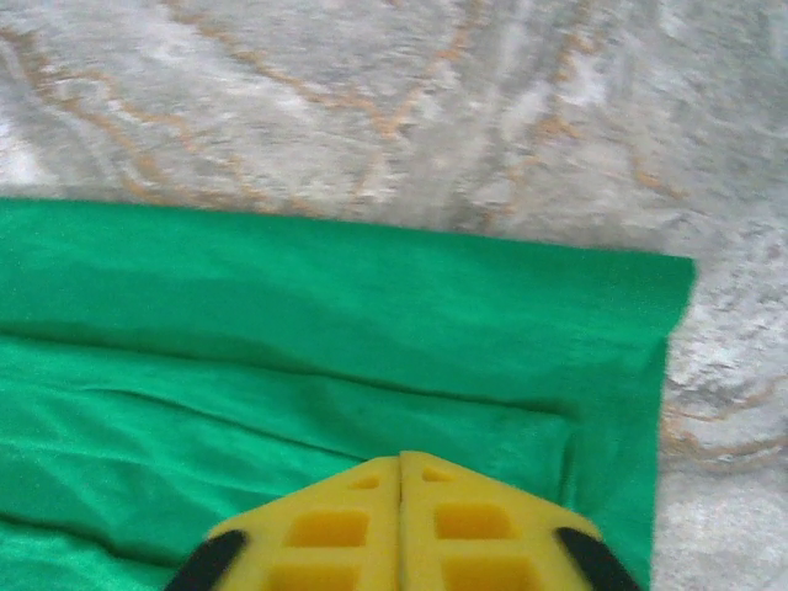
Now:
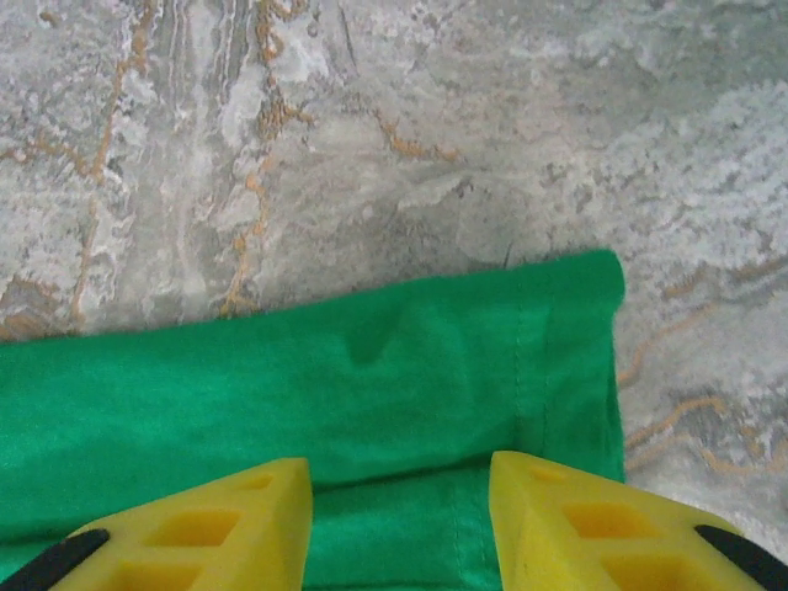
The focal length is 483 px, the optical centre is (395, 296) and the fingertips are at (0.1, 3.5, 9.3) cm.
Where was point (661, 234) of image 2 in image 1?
out of view
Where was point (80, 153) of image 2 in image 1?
[380, 113]
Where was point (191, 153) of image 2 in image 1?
[470, 137]
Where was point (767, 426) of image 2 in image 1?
out of view
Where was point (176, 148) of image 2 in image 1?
[460, 130]
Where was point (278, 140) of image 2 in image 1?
[544, 146]
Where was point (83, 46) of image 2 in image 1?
[410, 30]
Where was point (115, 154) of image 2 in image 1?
[408, 121]
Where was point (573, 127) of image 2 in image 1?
[782, 198]
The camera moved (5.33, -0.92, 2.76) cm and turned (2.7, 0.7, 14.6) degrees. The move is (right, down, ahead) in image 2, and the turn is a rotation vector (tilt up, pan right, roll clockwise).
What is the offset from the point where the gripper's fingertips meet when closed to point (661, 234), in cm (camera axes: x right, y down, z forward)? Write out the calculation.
Match in image 1: out of view, so can't triangulate
Depth ≈ 10.1 cm
Right of the camera = (x - centre x) * depth / focal length = (661 - 395) * 10.1 / 483 = 5.6 cm
Down from the camera = (y - centre y) * depth / focal length = (234 - 296) * 10.1 / 483 = -1.3 cm
From the fingertips = (right, down, depth) - fingertips = (5.6, -1.3, 10.1) - (0.1, 3.5, 9.3) = (5.5, -4.8, 0.8) cm
Would the fingertips close on that exact spot? no
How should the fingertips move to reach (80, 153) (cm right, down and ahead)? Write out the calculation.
Match in image 1: (380, 113)
Lens distortion: small
Corrected for the turn = (380, 113) rotated by (-2.7, -0.7, -14.6) degrees = (332, 148)
Disparity in x = 332 - 80 = 252 px
Pixels from centre = 332 - 395 = -63 px
Depth = (focal length * move right - pixels from centre * move ahead) / disparity = (483 * 5.33 - (-63) * 2.76) / 252 = (2574.39 - (-173.88)) / 252 = 2748.27 / 252 = 10.9 cm
Right of the camera = (x - centre x) * depth / focal length = (80 - 395) * 10.9 / 483 = -7.1 cm
Down from the camera = (y - centre y) * depth / focal length = (153 - 296) * 10.9 / 483 = -3.2 cm
From the fingertips = (right, down, depth) - fingertips = (-7.1, -3.2, 10.9) - (0.1, 3.5, 9.3) = (-7.2, -6.7, 1.6) cm
Would the fingertips close on that exact spot? no
